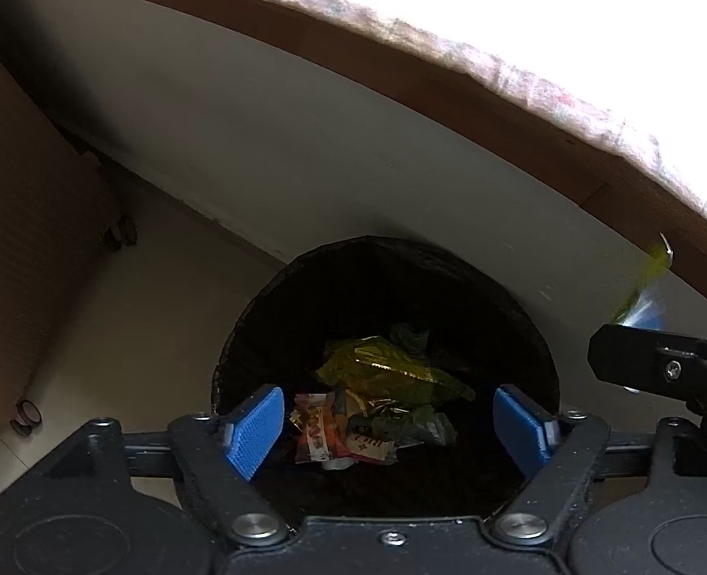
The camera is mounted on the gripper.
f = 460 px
- Where in the image can you see a pale side panel?
= (285, 155)
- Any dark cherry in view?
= Nope.
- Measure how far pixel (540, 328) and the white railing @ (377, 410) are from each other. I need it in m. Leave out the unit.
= Can't see any white railing.
- distance camera the light tiled floor @ (150, 295)
I need it in m. Leave out the unit.
= 0.746
